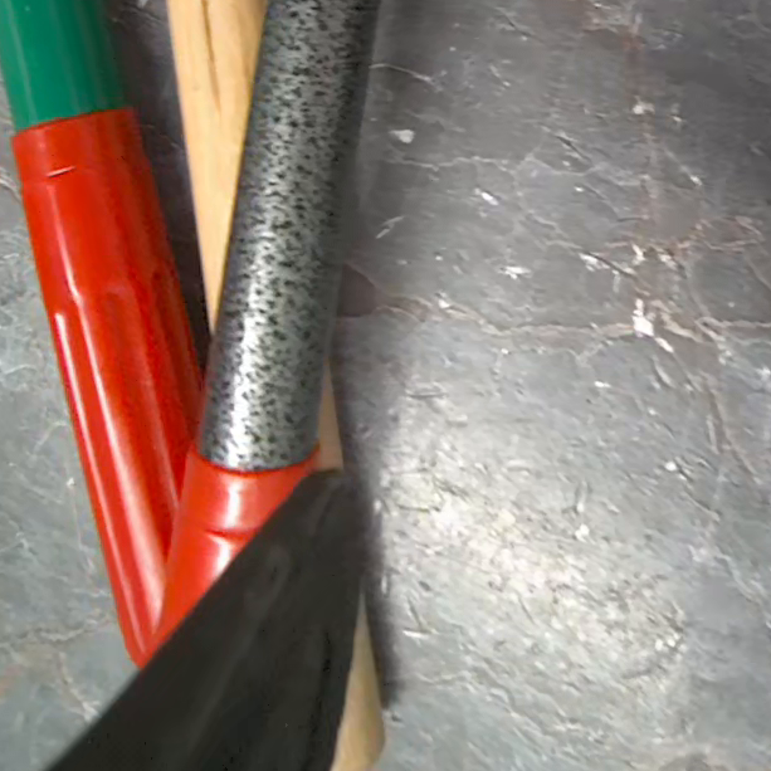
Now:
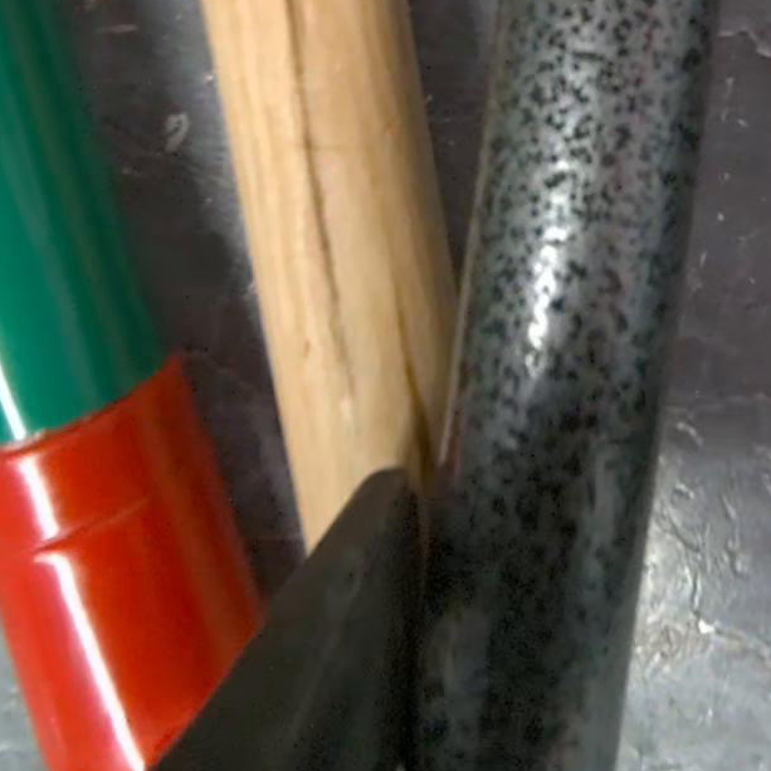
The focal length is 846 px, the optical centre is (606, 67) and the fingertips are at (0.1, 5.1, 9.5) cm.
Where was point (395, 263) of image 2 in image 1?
[244, 41]
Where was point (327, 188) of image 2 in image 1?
out of view
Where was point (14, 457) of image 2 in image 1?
[38, 133]
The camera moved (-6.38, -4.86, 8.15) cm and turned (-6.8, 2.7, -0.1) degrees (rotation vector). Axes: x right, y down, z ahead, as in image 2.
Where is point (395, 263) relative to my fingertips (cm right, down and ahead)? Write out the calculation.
Same point in image 1: (244, 41)
Lens distortion: small
Corrected for the turn = (244, 41) rotated by (6.8, -2.7, 0.1) degrees = (192, -63)
Parallax in y = -63 - 263 = -326 px
Pixels from centre = -63 - 67 = -130 px
Depth = (focal length × move down - pixels from centre × move ahead) / parallax = (846 × (-4.86) - (-130) × 8.15) / (-326) = (-4111.56 - (-1059.5)) / (-326) = -3052.06 / (-326) = 9.4 cm
Right of the camera ≈ -2.3 cm
Down from the camera ≈ 2.0 cm
Offset = (right, down, depth) - fingertips = (-2.3, 2.0, 9.4) - (0.1, 5.1, 9.5) = (-2.4, -3.1, -0.1) cm
Between the fingers? no
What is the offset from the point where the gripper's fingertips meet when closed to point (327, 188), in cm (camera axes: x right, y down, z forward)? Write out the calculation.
Same point in image 1: out of view, so can't triangulate
Depth by eye ≈ 9.6 cm
Right of the camera = (x - centre x) × depth / focal length = (327 - 606) × 9.6 / 846 = -3.2 cm
Down from the camera = (y - centre y) × depth / focal length = (188 - 67) × 9.6 / 846 = 1.4 cm
Offset = (right, down, depth) - fingertips = (-3.2, 1.4, 9.6) - (0.1, 5.1, 9.5) = (-3.3, -3.7, 0.1) cm
Between the fingers? no
